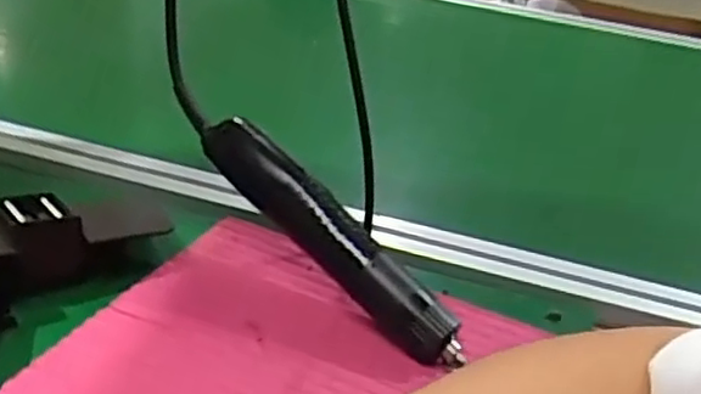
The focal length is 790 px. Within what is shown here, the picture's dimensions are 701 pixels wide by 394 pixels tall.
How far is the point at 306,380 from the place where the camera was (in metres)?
0.42

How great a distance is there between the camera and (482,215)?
1539mm

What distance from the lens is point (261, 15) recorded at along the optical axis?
1.23m

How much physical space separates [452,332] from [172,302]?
16.8cm

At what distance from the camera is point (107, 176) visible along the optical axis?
60.9 cm

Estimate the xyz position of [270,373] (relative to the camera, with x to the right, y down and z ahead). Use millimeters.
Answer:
(-43, 96, 423)

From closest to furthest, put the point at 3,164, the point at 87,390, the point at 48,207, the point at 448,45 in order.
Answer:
1. the point at 87,390
2. the point at 48,207
3. the point at 3,164
4. the point at 448,45

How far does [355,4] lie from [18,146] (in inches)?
23.31

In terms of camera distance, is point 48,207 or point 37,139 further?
point 37,139

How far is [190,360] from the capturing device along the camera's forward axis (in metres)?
0.43

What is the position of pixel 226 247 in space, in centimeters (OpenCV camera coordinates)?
(-8.3, 3.4, 52.9)

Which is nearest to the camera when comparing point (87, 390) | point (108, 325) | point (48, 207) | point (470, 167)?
point (87, 390)

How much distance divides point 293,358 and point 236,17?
91.0cm

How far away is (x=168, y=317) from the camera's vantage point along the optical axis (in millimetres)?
461

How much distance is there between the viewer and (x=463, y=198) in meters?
1.51

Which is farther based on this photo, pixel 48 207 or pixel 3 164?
pixel 3 164

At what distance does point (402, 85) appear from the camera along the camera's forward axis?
128.1 centimetres

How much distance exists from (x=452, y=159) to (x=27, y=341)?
1067mm

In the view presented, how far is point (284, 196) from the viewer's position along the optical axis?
1.595 ft

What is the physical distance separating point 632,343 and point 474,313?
12.8 centimetres

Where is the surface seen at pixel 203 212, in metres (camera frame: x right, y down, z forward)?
(-0.109, 0.011, 0.589)

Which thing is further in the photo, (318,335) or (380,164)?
(380,164)

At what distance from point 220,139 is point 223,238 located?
0.08 m
